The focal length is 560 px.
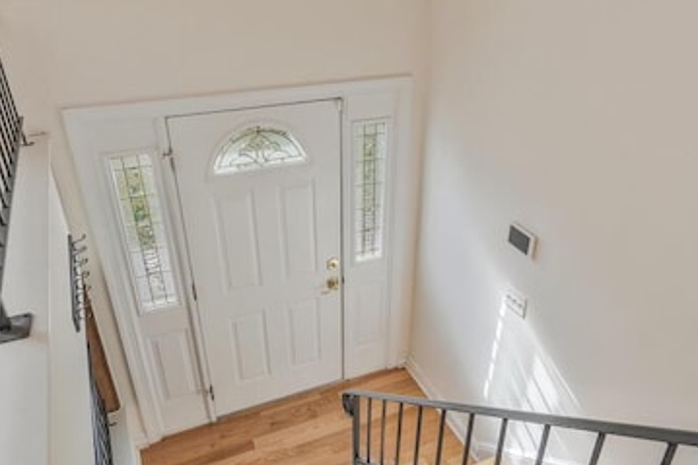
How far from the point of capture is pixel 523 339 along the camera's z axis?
288cm

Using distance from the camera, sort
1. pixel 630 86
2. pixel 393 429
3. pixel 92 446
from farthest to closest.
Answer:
pixel 393 429 → pixel 630 86 → pixel 92 446

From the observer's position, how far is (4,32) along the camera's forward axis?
102 inches

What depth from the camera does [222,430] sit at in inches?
152

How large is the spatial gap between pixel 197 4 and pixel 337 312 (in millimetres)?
2142

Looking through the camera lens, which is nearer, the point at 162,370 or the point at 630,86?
the point at 630,86

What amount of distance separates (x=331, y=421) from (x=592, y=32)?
9.64 ft

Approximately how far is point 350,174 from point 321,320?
109 cm

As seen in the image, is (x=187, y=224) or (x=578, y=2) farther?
(x=187, y=224)

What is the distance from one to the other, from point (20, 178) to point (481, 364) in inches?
102

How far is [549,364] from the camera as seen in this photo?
269 centimetres

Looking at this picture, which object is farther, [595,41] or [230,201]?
[230,201]

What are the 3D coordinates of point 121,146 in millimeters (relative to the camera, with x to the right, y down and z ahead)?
(-1171, -434, 2972)

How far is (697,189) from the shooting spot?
73.0 inches

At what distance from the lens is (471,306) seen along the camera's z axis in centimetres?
338

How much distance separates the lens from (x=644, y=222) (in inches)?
81.4

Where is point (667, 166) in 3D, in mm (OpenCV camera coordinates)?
(1130, -230, 1951)

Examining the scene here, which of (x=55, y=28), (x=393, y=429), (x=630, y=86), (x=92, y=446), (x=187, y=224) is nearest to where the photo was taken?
(x=92, y=446)

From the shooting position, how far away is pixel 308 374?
4.10 m

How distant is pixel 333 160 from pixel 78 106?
139 cm

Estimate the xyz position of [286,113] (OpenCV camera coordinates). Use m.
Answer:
(-0.35, -0.66, 3.23)

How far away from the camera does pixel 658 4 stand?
1.90 metres

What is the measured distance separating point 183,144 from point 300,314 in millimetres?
1418
